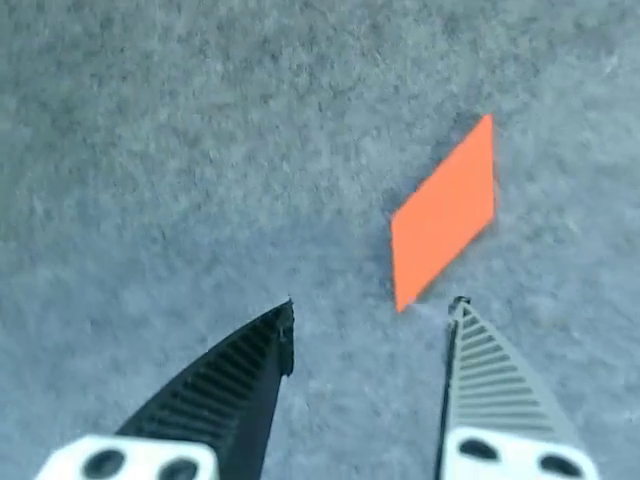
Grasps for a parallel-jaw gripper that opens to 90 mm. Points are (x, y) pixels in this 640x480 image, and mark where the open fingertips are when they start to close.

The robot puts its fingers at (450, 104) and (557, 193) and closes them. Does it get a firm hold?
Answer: No

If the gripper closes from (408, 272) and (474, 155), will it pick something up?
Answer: No

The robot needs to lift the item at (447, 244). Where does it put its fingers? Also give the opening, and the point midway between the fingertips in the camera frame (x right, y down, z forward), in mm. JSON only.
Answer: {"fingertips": [[390, 173], [491, 259]], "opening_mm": 48, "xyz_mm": [44, -9, 164]}

